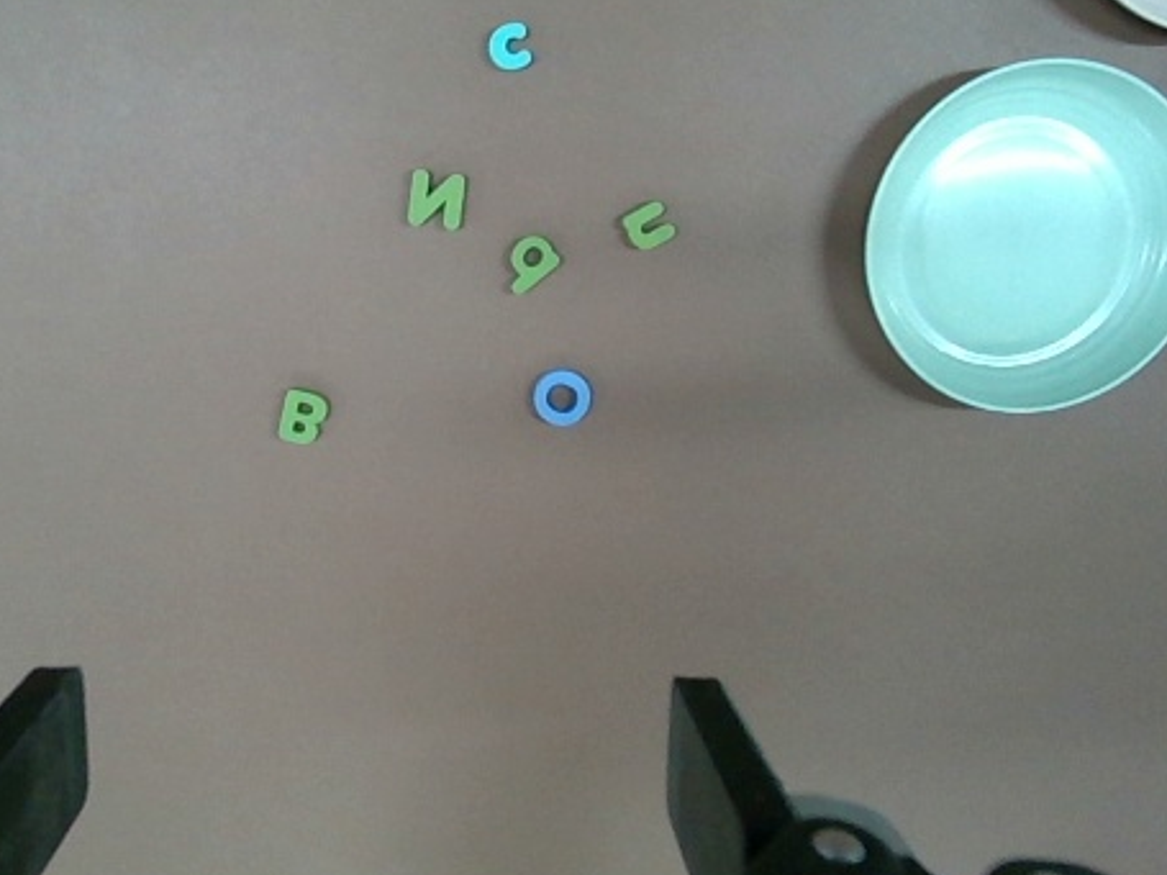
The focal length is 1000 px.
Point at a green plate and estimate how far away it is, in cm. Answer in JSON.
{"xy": [1040, 224], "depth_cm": 57.2}
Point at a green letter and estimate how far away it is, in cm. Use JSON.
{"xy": [447, 196], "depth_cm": 56.6}
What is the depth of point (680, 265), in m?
0.579
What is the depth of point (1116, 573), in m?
0.618
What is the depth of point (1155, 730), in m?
0.638
